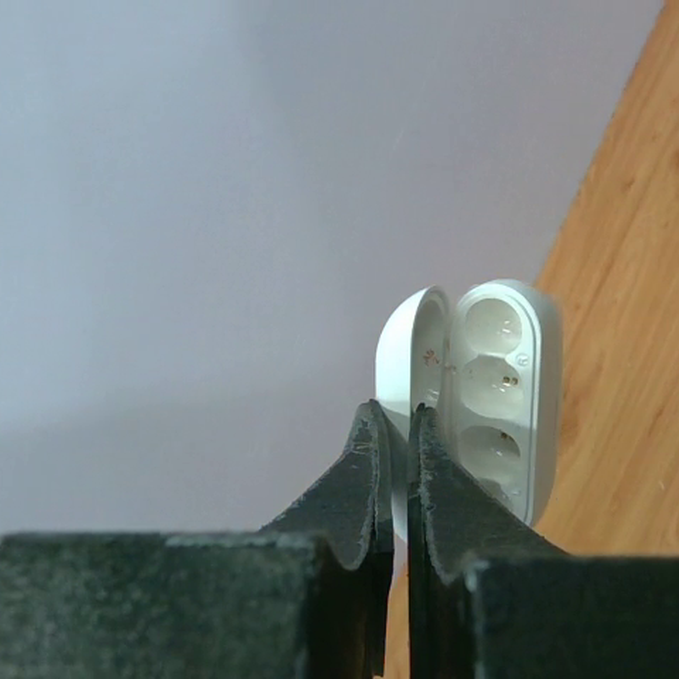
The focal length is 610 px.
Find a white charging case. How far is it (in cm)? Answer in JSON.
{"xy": [470, 361], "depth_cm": 15.3}
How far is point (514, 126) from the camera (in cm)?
71.8
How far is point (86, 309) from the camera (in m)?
0.582
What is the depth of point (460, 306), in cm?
15.2
